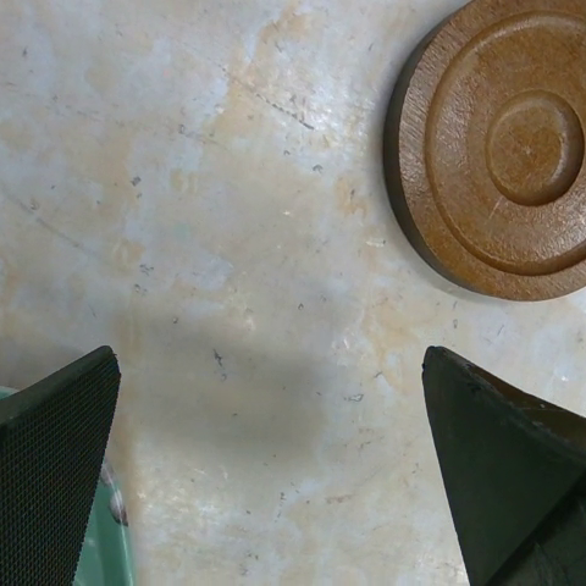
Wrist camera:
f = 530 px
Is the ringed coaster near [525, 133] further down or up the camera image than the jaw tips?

up

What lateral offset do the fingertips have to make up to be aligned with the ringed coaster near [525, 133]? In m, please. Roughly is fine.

right by 0.09 m

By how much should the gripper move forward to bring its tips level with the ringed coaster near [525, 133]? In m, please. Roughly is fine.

0.08 m

